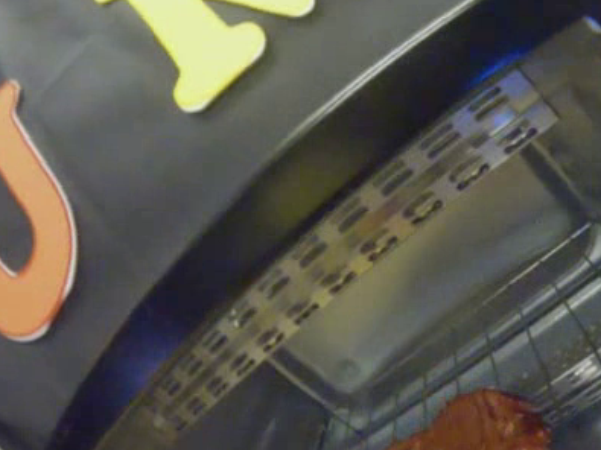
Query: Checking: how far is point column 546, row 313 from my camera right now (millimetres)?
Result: 244 mm
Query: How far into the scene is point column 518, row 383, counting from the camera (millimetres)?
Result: 215 mm
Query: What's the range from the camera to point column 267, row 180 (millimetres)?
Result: 94 mm
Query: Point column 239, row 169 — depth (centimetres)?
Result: 52.5 cm
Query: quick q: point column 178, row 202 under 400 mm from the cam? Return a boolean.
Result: false
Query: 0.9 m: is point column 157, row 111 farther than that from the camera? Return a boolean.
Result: false
